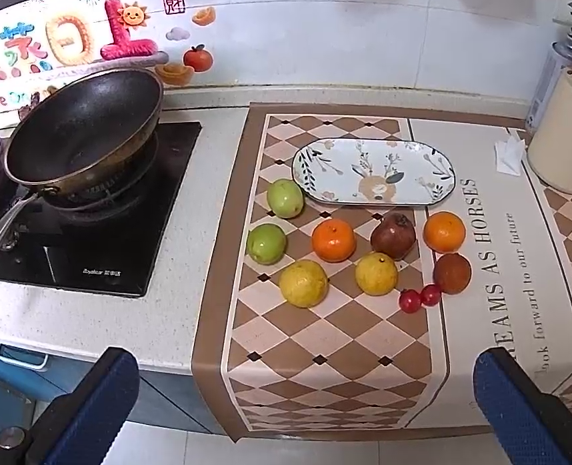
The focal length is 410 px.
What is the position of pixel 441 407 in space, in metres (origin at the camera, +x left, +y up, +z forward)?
(-0.243, -0.279, 0.573)

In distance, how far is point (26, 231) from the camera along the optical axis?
2.192ft

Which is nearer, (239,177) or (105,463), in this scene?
(239,177)

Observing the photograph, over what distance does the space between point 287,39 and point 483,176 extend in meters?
0.460

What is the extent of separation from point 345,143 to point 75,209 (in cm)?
49.3

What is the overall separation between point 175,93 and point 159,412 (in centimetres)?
71.9

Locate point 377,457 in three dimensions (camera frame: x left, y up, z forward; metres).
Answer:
(-0.273, -0.690, 1.093)

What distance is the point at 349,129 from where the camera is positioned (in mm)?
792

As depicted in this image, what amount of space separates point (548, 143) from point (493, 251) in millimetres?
261

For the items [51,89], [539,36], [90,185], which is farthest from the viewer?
[51,89]

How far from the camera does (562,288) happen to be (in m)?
0.542

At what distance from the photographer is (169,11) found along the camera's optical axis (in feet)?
2.282

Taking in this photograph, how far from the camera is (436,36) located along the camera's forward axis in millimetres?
697

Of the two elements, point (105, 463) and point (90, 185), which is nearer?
point (90, 185)

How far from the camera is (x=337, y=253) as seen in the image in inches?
22.75

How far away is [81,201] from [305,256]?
38.3cm

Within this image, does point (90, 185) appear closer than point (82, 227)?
Yes

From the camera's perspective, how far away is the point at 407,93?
2.643 feet

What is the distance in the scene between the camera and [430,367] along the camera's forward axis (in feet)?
1.608

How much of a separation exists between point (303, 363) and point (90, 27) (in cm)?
77.2

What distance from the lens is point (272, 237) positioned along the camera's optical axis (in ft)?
1.922

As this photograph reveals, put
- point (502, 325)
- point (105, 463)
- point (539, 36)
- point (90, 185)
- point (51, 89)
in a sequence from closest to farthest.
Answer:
1. point (502, 325)
2. point (90, 185)
3. point (539, 36)
4. point (51, 89)
5. point (105, 463)

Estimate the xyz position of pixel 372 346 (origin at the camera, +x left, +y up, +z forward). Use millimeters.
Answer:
(-113, -150, 516)
